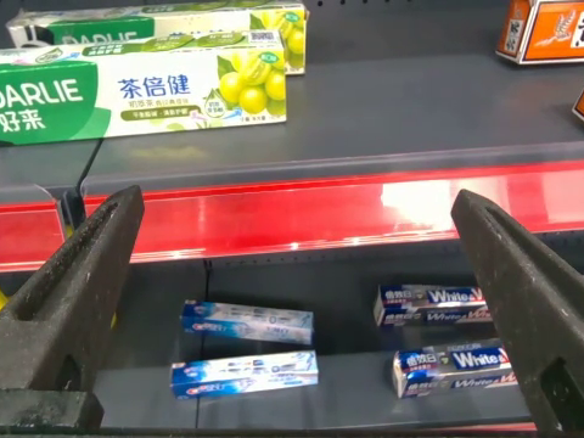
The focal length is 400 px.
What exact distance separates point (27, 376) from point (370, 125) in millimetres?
233

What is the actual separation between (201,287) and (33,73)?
1.636 ft

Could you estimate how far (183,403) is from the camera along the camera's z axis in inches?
21.37

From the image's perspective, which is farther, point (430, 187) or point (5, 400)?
point (430, 187)

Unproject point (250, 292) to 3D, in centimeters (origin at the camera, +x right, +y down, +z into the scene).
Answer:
(-7.2, 12.6, 68.4)

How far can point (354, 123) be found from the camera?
10.32 inches

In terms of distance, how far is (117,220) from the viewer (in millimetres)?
107

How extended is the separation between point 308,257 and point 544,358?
65.0cm

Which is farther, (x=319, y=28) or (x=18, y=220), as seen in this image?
(x=319, y=28)

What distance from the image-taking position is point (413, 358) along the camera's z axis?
1.801 ft

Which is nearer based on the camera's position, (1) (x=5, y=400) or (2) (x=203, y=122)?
(1) (x=5, y=400)

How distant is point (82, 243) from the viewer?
9.7 cm

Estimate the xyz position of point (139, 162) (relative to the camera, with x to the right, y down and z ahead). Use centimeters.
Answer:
(-9.0, -3.4, 23.1)

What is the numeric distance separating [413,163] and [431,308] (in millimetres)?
459

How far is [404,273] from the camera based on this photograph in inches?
28.29

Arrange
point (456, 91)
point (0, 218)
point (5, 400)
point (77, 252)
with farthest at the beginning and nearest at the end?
point (456, 91) > point (0, 218) > point (77, 252) > point (5, 400)

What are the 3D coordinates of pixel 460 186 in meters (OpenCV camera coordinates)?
(0.095, -0.018, 0.232)

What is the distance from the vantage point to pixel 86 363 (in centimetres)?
8.6

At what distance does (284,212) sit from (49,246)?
0.456ft

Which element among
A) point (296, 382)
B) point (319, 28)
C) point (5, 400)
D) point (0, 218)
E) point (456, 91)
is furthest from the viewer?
point (296, 382)

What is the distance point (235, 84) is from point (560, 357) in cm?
21.3

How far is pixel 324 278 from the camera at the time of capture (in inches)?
27.85

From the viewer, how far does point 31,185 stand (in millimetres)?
217
